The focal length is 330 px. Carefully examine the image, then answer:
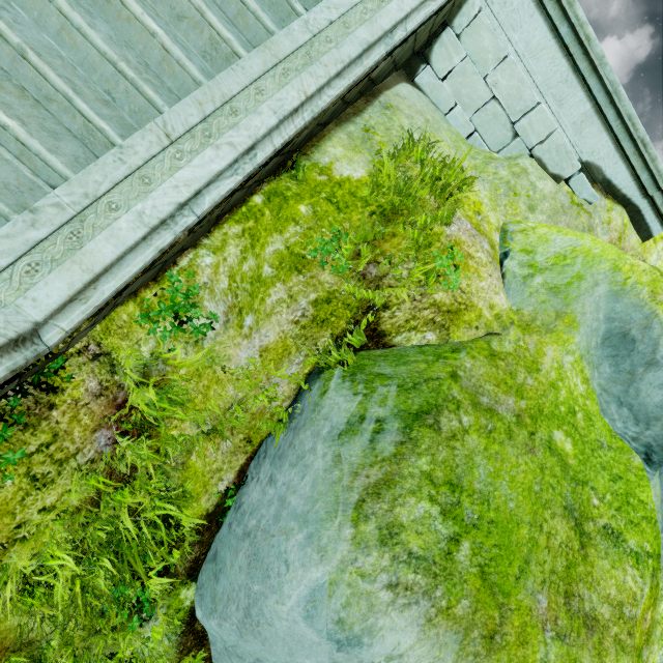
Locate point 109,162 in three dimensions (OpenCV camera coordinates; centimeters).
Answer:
(-139, -106, 208)

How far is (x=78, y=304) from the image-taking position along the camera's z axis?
208 cm

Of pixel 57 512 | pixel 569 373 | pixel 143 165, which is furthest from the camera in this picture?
pixel 569 373

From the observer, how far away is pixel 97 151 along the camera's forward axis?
231 cm

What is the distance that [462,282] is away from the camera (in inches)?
145

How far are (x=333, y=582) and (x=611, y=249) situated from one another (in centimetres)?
493

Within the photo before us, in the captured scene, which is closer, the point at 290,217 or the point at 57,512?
the point at 57,512

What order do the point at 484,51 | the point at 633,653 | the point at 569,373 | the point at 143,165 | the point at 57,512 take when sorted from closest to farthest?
the point at 143,165, the point at 57,512, the point at 633,653, the point at 569,373, the point at 484,51

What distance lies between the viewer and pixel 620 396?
3941 millimetres

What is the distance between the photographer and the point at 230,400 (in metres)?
3.22

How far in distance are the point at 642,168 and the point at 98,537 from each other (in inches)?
336

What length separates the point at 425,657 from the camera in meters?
2.22

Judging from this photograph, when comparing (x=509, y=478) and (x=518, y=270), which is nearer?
(x=509, y=478)

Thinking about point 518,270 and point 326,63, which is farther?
point 518,270

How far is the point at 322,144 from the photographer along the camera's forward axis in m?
3.59

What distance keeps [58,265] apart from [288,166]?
2.09 metres

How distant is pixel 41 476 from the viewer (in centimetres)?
227

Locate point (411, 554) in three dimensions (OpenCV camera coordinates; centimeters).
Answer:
(57, 159, 237)

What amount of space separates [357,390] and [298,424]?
26.5 inches

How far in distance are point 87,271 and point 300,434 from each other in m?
2.09

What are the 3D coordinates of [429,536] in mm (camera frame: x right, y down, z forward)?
(719, 1502, 2434)

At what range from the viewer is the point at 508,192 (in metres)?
4.88

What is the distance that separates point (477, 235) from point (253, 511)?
3848 mm
